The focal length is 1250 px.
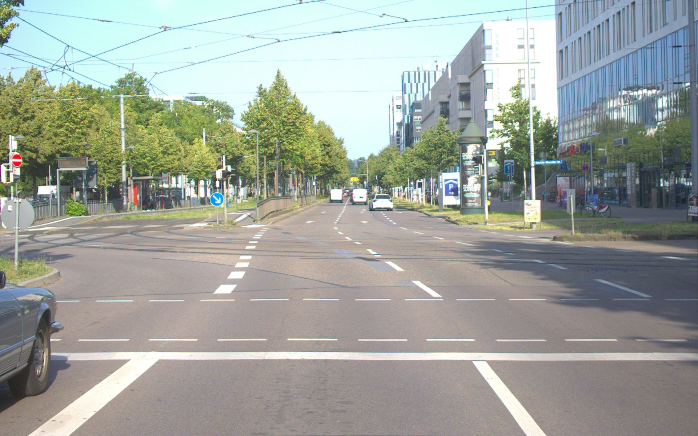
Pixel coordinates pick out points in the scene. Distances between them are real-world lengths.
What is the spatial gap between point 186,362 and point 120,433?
10.6 ft

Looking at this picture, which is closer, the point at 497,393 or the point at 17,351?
the point at 17,351

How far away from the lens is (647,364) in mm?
11155

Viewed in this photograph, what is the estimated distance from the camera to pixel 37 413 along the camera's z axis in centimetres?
866

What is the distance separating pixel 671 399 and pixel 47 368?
4.66 metres

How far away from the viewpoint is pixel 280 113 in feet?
241

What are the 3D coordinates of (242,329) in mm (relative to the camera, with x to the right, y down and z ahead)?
(-1166, 1290, 13941)

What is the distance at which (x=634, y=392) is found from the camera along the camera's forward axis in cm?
967

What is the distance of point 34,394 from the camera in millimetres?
8987

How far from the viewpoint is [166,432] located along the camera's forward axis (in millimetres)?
7942

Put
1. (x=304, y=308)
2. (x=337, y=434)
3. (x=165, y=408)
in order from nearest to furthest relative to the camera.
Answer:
(x=337, y=434)
(x=165, y=408)
(x=304, y=308)

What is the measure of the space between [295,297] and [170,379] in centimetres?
772

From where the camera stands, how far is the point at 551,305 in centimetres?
1663

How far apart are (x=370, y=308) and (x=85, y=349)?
16.1ft

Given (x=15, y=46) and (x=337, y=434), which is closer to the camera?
(x=337, y=434)

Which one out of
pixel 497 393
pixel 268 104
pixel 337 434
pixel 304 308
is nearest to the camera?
pixel 337 434

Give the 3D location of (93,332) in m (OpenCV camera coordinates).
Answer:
(-2.77, 1.29, 13.68)

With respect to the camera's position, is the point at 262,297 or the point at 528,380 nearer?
the point at 528,380

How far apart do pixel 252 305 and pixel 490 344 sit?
4.97 metres

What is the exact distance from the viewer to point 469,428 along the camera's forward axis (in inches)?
319

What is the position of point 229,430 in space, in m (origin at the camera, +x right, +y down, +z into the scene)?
(-0.77, 1.41, 8.15)

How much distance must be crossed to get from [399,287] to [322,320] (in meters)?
4.60

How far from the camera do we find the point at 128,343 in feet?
41.4
